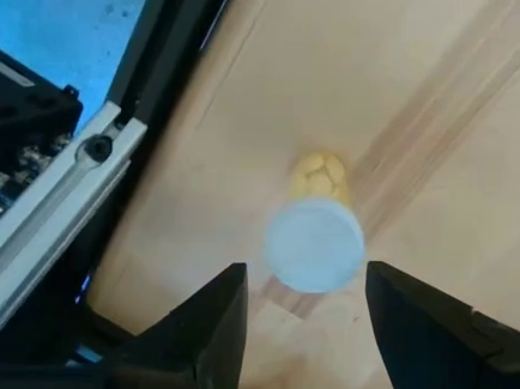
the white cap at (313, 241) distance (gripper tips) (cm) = 1.8
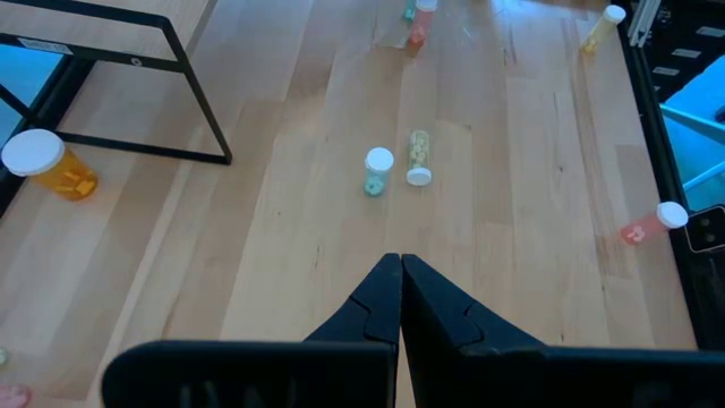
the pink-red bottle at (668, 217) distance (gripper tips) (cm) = 38.7
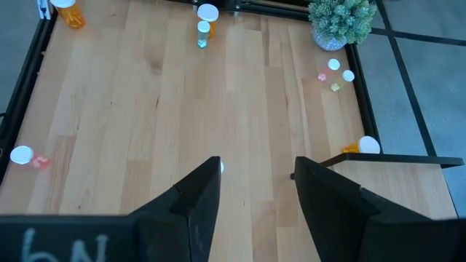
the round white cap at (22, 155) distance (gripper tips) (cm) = 41.0
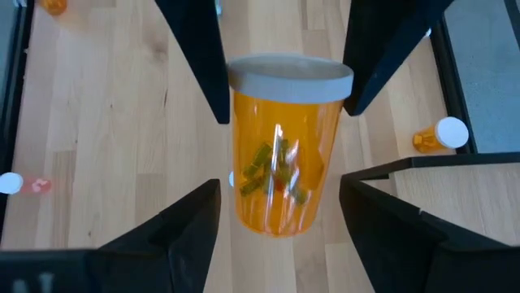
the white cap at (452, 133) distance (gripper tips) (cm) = 37.0
